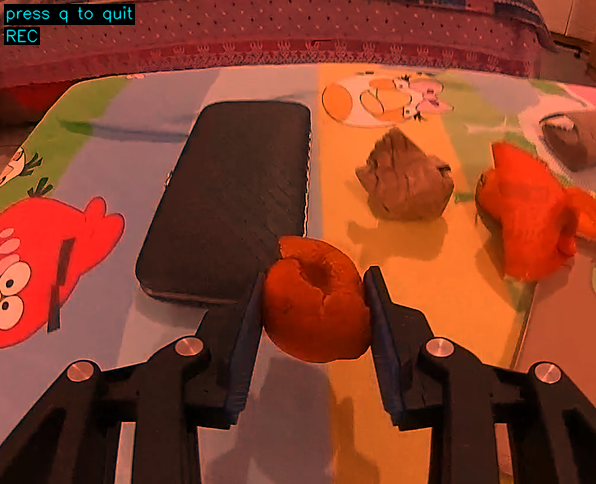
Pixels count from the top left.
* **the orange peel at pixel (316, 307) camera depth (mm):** 101
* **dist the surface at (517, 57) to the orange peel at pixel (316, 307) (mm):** 1054
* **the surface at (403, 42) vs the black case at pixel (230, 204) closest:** black case at pixel (230, 204)
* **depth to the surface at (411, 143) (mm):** 172
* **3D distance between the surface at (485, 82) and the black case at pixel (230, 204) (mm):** 261
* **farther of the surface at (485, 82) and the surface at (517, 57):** surface at (517, 57)
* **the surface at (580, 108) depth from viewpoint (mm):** 275
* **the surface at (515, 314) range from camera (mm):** 158
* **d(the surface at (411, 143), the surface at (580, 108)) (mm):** 268
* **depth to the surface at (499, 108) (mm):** 263
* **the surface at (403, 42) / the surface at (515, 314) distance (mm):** 896
